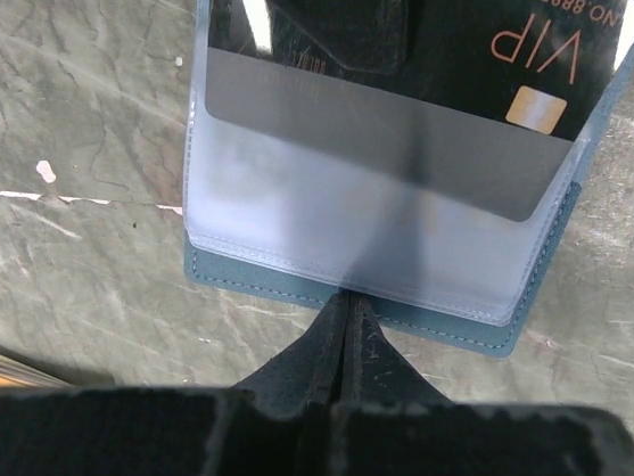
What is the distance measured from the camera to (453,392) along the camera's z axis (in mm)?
159

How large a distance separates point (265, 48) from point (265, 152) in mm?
24

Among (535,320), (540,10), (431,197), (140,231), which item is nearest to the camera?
(540,10)

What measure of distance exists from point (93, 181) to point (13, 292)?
0.06 meters

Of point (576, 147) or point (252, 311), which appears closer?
point (576, 147)

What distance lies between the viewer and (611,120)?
11.3 centimetres

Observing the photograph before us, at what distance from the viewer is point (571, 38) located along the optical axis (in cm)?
9.6

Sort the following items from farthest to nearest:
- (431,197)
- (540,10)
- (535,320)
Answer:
(535,320) > (431,197) > (540,10)

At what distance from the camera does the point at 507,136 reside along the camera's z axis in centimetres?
10.8

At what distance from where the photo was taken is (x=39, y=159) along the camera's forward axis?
0.16m

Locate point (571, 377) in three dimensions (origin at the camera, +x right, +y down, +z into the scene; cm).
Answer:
(8.0, 4.4, 14.5)

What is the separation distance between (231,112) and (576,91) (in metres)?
0.08

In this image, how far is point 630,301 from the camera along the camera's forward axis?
0.13 m

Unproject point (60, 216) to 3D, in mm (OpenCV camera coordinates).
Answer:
(-83, -7, 169)

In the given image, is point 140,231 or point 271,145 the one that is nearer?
point 271,145

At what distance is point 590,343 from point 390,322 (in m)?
0.06

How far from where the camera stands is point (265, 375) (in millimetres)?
86

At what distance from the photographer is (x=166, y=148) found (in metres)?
0.15

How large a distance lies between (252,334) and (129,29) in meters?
0.10

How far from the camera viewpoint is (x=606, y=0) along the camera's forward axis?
0.303 ft

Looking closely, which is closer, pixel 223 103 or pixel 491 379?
pixel 223 103

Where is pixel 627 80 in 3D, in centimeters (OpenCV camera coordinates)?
(7.2, -3.7, 10.6)

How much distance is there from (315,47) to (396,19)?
0.067 ft
